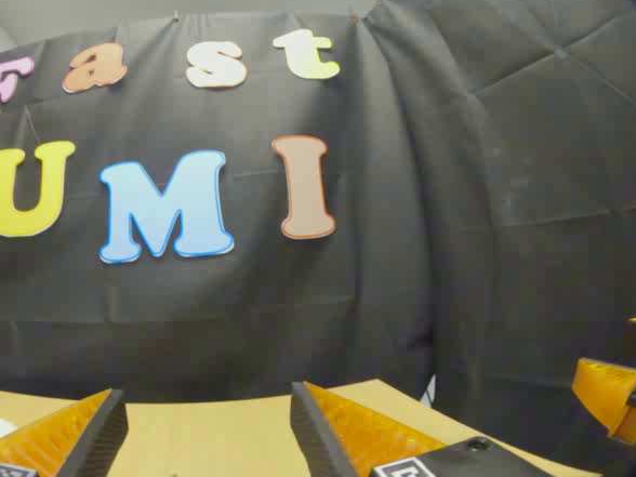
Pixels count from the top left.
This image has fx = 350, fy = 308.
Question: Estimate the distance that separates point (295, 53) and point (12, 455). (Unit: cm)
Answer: approx. 93.1 cm

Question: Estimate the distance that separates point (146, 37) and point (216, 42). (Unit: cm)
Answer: approx. 17.8 cm

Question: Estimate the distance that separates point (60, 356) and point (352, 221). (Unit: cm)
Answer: approx. 70.8 cm

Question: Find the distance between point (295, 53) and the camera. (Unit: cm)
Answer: approx. 76.2 cm

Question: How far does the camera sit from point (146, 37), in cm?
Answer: approx. 63.7 cm

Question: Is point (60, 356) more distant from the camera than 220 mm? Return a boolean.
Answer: true

